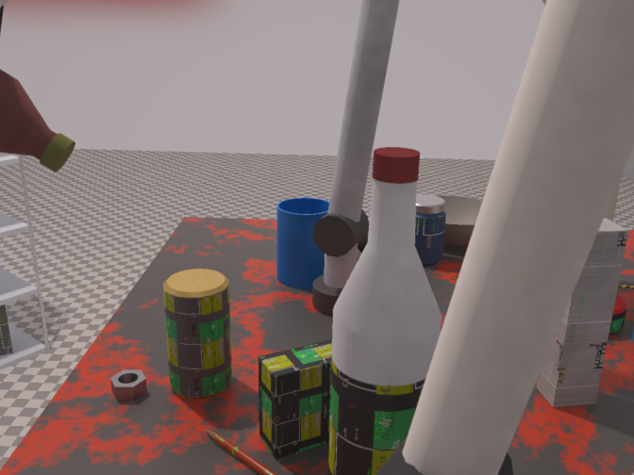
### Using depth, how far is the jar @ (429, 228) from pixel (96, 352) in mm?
roughly 512 millimeters

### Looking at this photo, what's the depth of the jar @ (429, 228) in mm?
roughly 995 millimeters

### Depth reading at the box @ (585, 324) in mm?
roughly 640 millimeters

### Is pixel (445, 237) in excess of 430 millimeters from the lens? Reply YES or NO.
YES

